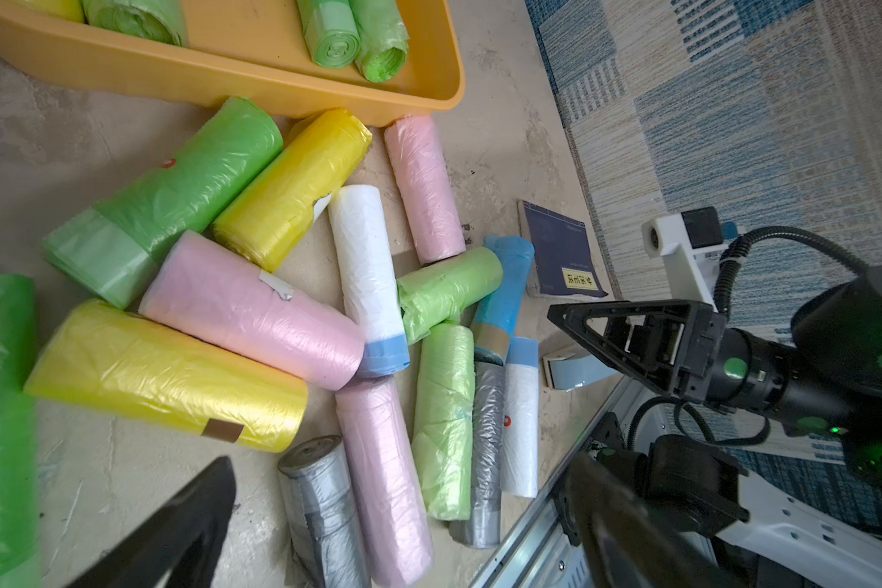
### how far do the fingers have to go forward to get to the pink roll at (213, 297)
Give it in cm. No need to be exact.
~10 centimeters

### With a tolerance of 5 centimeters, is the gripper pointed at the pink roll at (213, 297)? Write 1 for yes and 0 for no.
0

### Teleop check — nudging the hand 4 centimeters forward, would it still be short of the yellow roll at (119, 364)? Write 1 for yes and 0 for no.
1

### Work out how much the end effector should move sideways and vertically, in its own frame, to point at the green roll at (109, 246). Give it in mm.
left: 150 millimeters, up: 23 millimeters

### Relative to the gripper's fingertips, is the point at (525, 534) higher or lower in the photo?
lower

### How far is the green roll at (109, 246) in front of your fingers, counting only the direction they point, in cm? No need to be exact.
~10 centimeters

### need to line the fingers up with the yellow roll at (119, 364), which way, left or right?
left

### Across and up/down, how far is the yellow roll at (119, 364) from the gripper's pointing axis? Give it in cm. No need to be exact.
left: 14 centimeters, down: 2 centimeters

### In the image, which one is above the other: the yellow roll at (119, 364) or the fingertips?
the yellow roll at (119, 364)

